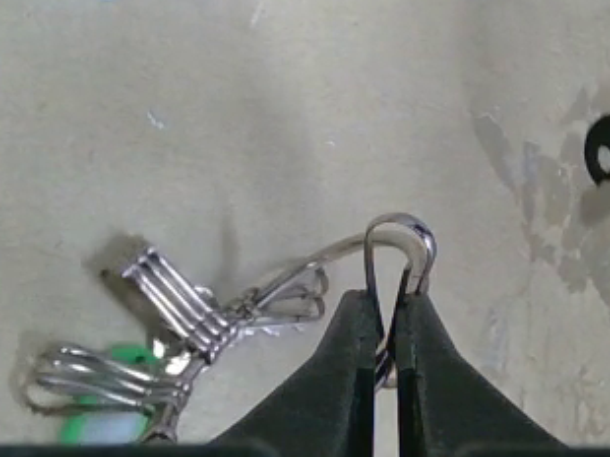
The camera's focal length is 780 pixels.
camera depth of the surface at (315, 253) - 25 cm.
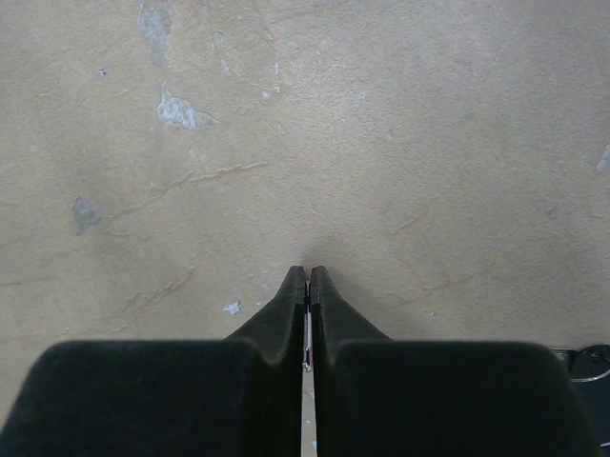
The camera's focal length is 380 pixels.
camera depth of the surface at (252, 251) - 16 cm.
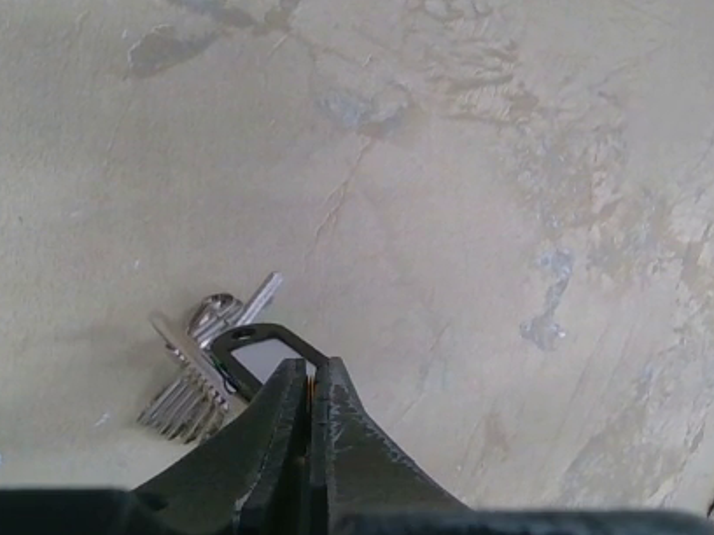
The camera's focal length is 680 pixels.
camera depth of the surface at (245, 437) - 10 cm.
